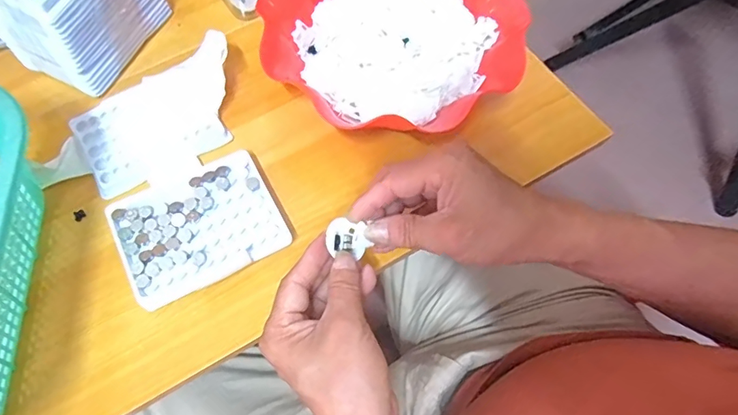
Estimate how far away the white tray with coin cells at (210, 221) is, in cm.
40.4
